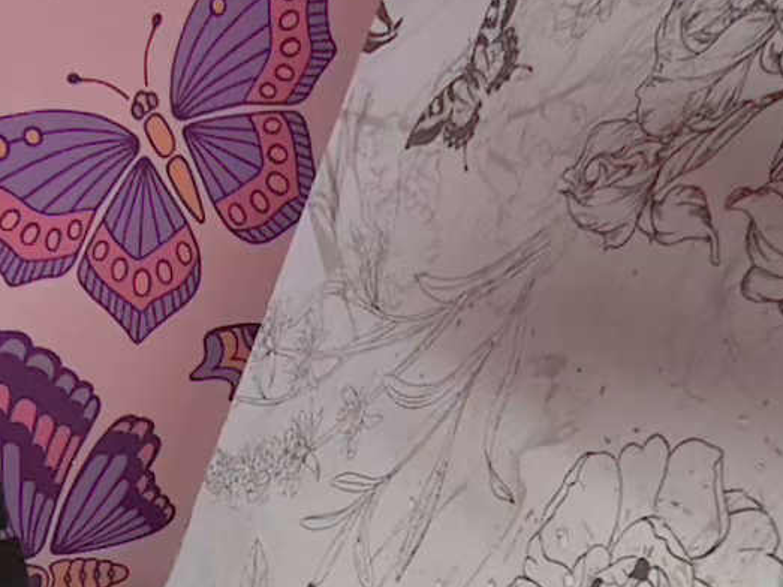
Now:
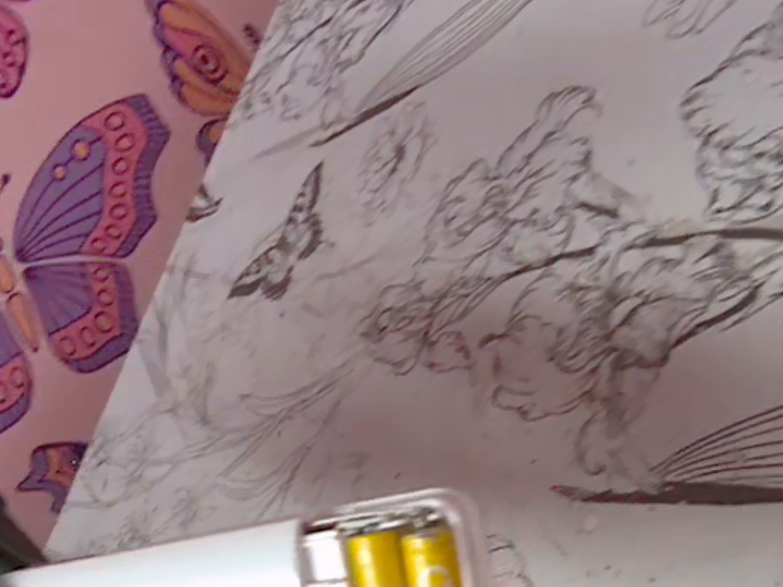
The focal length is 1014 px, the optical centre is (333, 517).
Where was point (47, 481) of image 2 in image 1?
[222, 368]
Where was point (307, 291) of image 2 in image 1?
[497, 135]
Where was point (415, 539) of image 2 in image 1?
moved
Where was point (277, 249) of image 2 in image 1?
[463, 80]
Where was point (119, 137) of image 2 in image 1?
out of view
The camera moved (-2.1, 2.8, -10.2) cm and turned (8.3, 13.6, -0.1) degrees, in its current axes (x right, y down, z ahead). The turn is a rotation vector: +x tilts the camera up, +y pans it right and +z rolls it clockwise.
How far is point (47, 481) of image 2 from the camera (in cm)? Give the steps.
In image 1: (222, 368)
Lens distortion: small, but non-square pixels can throw off triangulation
Depth by eye ≈ 74.9 cm
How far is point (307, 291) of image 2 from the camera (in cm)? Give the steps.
In image 1: (497, 135)
Lens distortion: small, but non-square pixels can throw off triangulation
Depth by eye ≈ 54.5 cm
